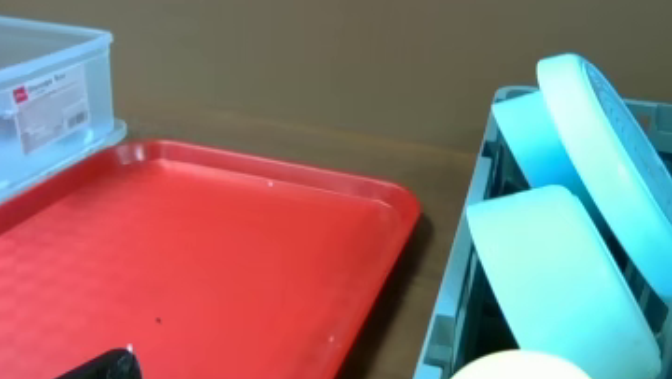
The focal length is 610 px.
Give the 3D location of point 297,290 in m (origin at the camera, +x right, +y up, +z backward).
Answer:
(-0.024, -0.067, -0.421)

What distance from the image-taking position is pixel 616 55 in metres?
0.535

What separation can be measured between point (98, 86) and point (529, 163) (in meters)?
0.424

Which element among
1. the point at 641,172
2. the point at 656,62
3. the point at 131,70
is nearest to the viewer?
the point at 641,172

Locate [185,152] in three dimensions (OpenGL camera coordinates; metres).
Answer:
(-0.135, 0.035, -0.588)

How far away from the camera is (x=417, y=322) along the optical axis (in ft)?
1.288

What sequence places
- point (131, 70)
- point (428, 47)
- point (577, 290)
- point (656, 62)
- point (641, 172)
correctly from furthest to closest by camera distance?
point (131, 70) > point (428, 47) > point (656, 62) > point (641, 172) > point (577, 290)

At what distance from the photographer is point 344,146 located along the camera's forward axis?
63.4 cm

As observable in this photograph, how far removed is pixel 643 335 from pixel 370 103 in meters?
0.461

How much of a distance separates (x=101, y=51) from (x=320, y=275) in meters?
0.317

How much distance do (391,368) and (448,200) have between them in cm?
20.9

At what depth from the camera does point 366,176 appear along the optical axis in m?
0.577

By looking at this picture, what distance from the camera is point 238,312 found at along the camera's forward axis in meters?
0.404

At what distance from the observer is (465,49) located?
589 mm

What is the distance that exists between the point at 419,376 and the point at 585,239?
0.089 meters

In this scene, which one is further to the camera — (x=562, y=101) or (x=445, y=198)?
(x=445, y=198)

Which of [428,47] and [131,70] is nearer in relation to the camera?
[428,47]

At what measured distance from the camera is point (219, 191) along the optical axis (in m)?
0.545

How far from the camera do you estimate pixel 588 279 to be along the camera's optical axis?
0.230 m

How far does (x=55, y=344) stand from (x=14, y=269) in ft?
0.304

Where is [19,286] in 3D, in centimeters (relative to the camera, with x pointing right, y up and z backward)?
(-20.2, -6.2, -43.2)

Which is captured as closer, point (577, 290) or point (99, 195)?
point (577, 290)

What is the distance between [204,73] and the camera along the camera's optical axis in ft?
2.349
